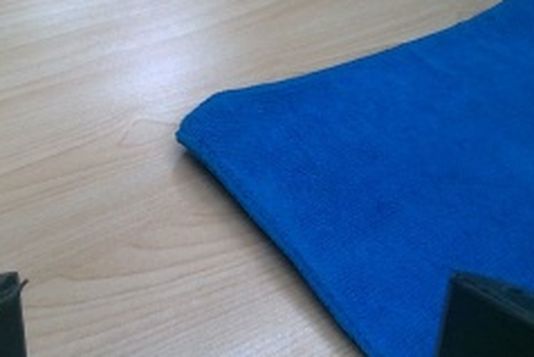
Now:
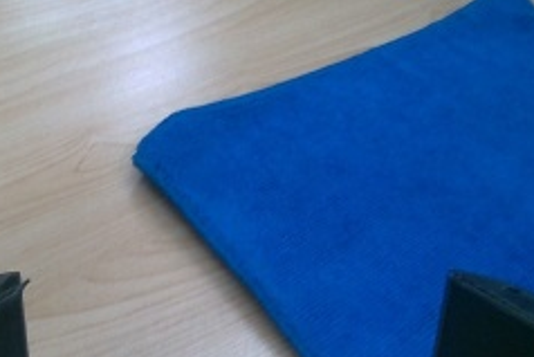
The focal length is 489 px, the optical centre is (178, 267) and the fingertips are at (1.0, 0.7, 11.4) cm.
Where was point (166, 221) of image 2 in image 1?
[208, 194]
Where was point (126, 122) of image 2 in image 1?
[167, 102]
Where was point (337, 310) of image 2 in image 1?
[372, 285]
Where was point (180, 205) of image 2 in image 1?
[223, 179]
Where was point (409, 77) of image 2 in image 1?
[438, 72]
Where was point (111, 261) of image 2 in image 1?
[155, 230]
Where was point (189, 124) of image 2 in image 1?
[230, 105]
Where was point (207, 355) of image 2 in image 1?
[249, 321]
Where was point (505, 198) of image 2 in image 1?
[531, 188]
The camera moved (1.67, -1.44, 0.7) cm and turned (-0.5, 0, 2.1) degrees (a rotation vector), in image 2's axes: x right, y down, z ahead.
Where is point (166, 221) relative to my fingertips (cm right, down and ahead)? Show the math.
In image 1: (208, 194)
Lens distortion: small
Without the rotation = (208, 194) rotated by (0.5, 0, -2.1) degrees = (205, 189)
Disparity in x = 205 - 166 = 39 px
Pixels from centre = 205 - 178 = 27 px
Depth = (focal length × move right - pixels from centre × move ahead) / disparity = (489 × 1.67 - 27 × 0.7) / 39 = (816.63 - 18.9) / 39 = 797.73 / 39 = 20.5 cm
Right of the camera = (x - centre x) × depth / focal length = (166 - 178) × 20.5 / 489 = -0.5 cm
Down from the camera = (y - centre y) × depth / focal length = (221 - 267) × 20.5 / 489 = -1.9 cm
Offset = (right, down, depth) - fingertips = (-0.5, -1.9, 20.5) - (1.0, 0.7, 11.4) = (-1.5, -2.6, 9.1) cm
Between the fingers? no
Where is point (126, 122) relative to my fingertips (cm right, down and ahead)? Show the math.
In image 1: (167, 102)
Lens distortion: small
Without the rotation = (167, 102) rotated by (0.5, 0, -2.1) degrees = (161, 98)
Disparity in x = 161 - 126 = 35 px
Pixels from centre = 161 - 178 = -17 px
Depth = (focal length × move right - pixels from centre × move ahead) / disparity = (489 × 1.67 - (-17) × 0.7) / 35 = (816.63 - (-11.9)) / 35 = 828.53 / 35 = 23.7 cm
Right of the camera = (x - centre x) × depth / focal length = (126 - 178) × 23.7 / 489 = -2.5 cm
Down from the camera = (y - centre y) × depth / focal length = (122 - 267) × 23.7 / 489 = -7.0 cm
Offset = (right, down, depth) - fingertips = (-2.5, -7.0, 23.7) - (1.0, 0.7, 11.4) = (-3.5, -7.7, 12.3) cm
Between the fingers? no
